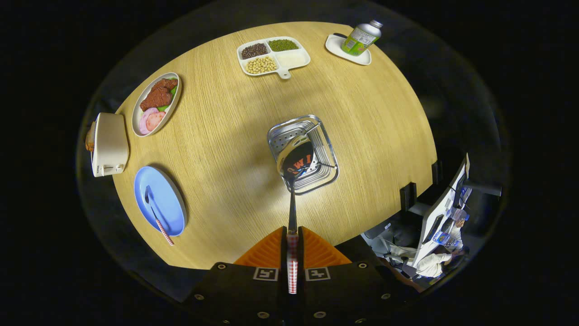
### Distance from camera to point (386, 115): does it exceed 10 centimeters? Reply YES or NO.
YES

### What's the camera's distance to the blue plate seen at (169, 213) in centimetres? Roughly is fine.
26 centimeters

### What's the spatial distance between point (348, 82) and point (238, 88) in centimetres? Roughly is fine.
24 centimeters

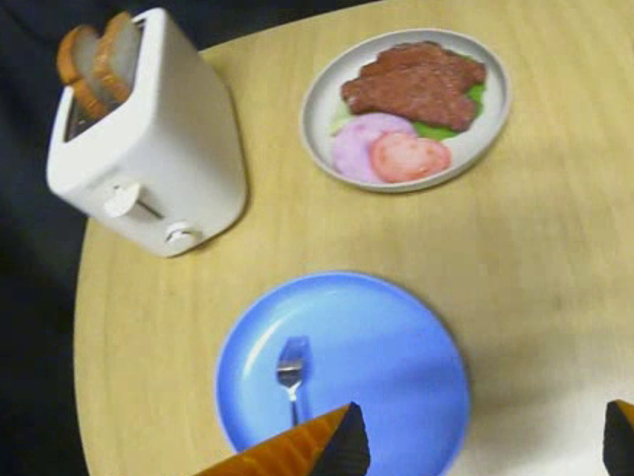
### Distance from camera to the grey plate seen at (469, 147): does it exceed 68 centimeters? Reply YES or NO.
NO

### What's the camera's distance to the white glossy toaster seen at (150, 141) in centimetres? Roughly is fine.
33 centimeters

### What's the spatial distance between the round blue plastic plate seen at (389, 359) and the round pale wooden counter seen at (592, 221) in centimetres? Roughly is fine.
20 centimeters

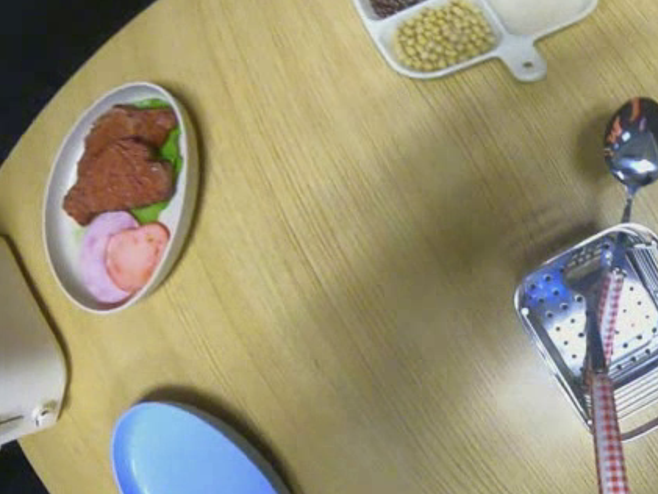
### Distance from camera to point (335, 196): does it exceed 50 centimeters? Reply YES or NO.
NO

### What's the camera's distance to point (433, 183) in centimetres? Roughly is fine.
33 centimeters

### What's the spatial distance between point (649, 421) and point (529, 157) in centimetres? Roughly is fine.
22 centimeters

